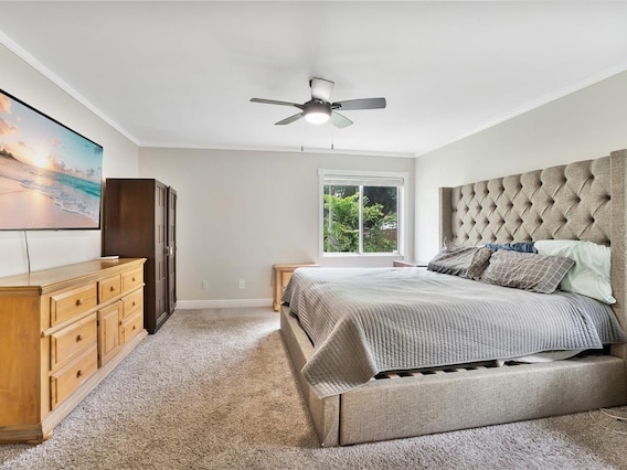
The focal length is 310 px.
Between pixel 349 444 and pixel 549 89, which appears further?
pixel 549 89

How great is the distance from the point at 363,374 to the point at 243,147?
12.1 ft

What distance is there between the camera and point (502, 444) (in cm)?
170

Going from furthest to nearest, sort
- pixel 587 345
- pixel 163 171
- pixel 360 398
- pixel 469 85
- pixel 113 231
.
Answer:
1. pixel 163 171
2. pixel 113 231
3. pixel 469 85
4. pixel 587 345
5. pixel 360 398

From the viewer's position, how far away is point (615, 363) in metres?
2.04

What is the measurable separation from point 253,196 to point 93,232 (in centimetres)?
206

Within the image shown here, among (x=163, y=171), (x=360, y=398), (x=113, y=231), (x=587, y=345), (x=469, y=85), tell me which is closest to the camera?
(x=360, y=398)

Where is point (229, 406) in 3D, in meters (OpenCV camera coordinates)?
(-0.55, 1.11, 2.01)

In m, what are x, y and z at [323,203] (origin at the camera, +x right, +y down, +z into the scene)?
(0.16, -0.48, 4.84)

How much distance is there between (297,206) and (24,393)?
3.56 meters

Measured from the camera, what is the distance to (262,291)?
4.61m

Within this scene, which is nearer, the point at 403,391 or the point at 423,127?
the point at 403,391

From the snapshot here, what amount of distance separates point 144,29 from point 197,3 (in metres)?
0.45

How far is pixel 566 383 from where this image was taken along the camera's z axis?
1.95 meters

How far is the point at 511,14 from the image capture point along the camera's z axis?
1.76m

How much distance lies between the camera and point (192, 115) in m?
3.29

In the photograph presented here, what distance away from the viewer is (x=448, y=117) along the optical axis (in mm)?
3392

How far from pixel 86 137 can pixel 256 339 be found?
2562mm

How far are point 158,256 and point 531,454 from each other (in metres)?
3.51

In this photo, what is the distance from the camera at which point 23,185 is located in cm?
198

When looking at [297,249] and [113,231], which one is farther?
[297,249]

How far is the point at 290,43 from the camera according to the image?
2.02 meters

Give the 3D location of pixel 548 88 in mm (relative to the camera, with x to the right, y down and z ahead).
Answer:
(1963, -1225, 2669)
